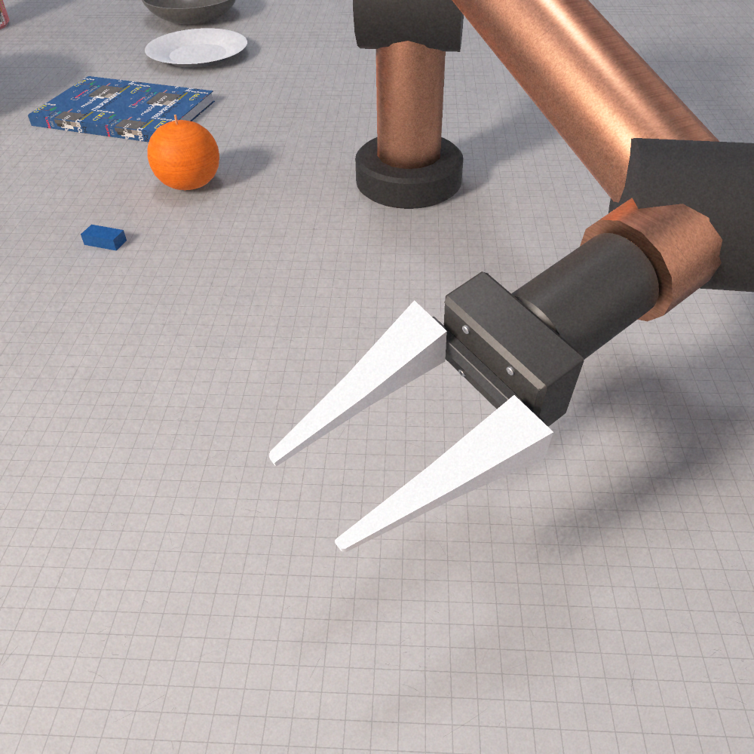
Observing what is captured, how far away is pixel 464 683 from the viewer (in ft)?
1.286

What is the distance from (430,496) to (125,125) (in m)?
0.731

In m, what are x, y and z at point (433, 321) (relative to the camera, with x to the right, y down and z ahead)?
(0.031, -0.030, 0.392)

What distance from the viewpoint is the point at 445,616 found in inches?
16.57

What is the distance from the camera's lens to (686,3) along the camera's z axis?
1.237m

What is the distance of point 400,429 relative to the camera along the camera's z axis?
52.9cm

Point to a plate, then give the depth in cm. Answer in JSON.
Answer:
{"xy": [196, 47], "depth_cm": 110.7}

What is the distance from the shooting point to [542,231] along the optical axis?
720 mm

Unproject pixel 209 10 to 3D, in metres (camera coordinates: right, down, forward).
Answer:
(-0.271, -0.592, 1.154)

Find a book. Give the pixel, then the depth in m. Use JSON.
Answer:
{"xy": [120, 108], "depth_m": 0.920}

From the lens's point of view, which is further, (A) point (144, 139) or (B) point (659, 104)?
(A) point (144, 139)

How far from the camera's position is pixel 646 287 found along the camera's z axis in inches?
15.61

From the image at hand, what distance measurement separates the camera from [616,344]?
59.4cm

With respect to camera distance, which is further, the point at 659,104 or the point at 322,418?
the point at 659,104

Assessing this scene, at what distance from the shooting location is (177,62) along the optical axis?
1045 millimetres

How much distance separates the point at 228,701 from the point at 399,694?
93 mm

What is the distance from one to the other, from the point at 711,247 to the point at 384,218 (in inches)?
15.57

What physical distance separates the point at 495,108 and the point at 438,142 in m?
0.237

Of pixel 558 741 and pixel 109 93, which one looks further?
pixel 109 93
